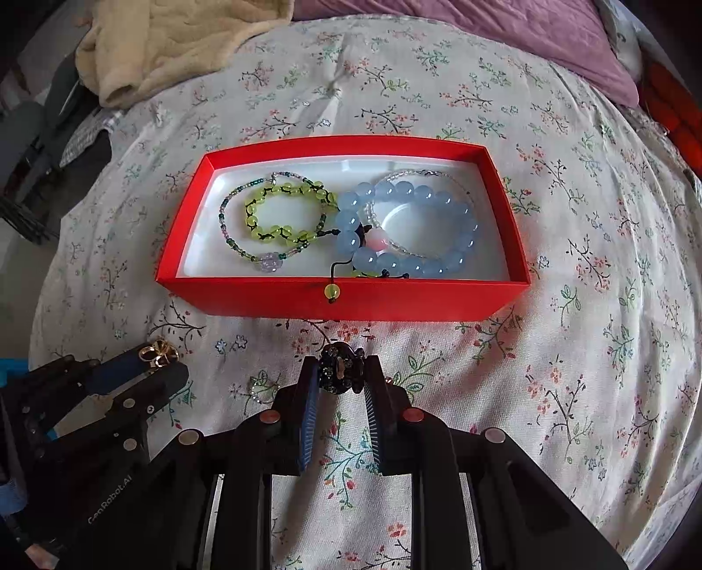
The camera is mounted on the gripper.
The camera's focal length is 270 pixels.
Prompt: Quick one: depth of point (391, 271) (centimeters)? Format: JSON
Response: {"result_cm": 12.4}

Prompt: Compare the depth of point (276, 110) and point (313, 311); which is closer to the camera? Format: JSON
Response: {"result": "point (313, 311)"}

Prompt: What distance separates point (291, 399) from the camera (centimeters)? Format: JSON
Response: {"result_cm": 8.9}

Prompt: What's the camera depth reading for point (305, 411) (centimeters)? Format: JSON
Response: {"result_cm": 8.3}

Prompt: Say how far point (319, 326) is from point (305, 411). Report lengths in centimeters. Format: JSON
Response: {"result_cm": 7.7}

Prompt: Checking: how far is point (291, 399) from point (254, 369) (centimeters)? Format: JSON
Response: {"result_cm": 7.2}

Prompt: I want to know how far point (254, 369) is from the camera. Report lengths in centimeters. Format: JSON
Response: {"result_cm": 15.1}

Prompt: Checking: how far is point (319, 326) from my camera right now (centimeters)? Format: JSON
Response: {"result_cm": 15.7}

